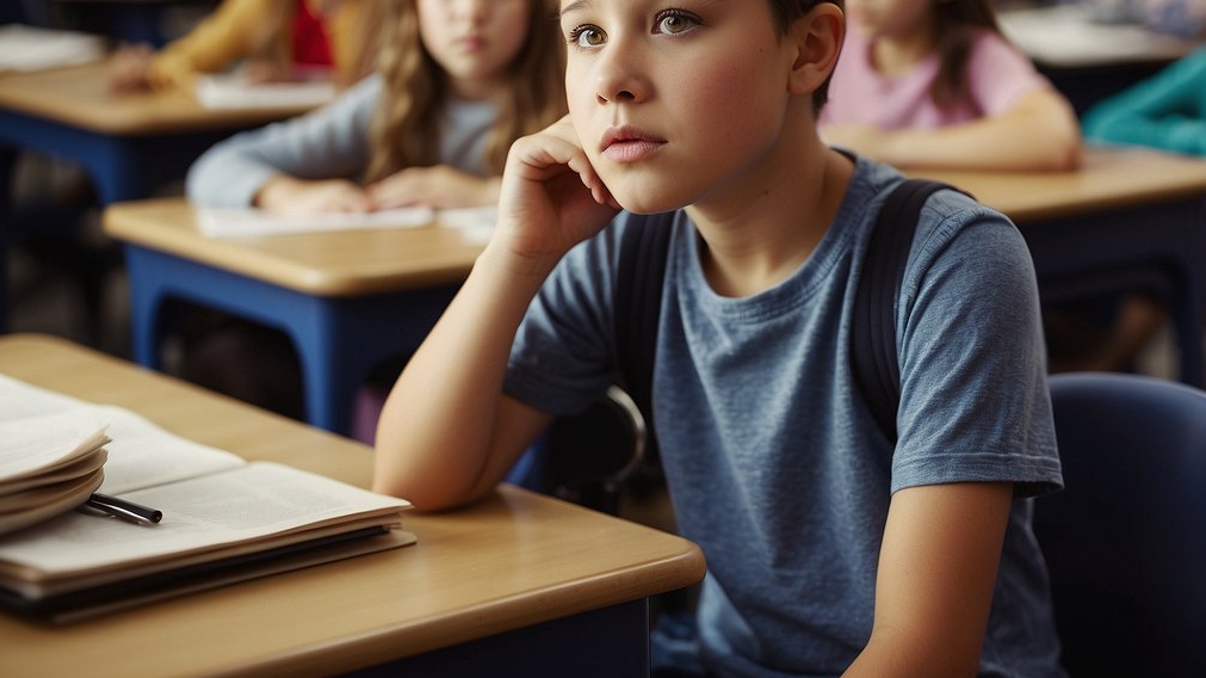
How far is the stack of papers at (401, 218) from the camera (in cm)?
219.9
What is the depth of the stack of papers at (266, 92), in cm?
310.2
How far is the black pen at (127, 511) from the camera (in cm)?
105.1
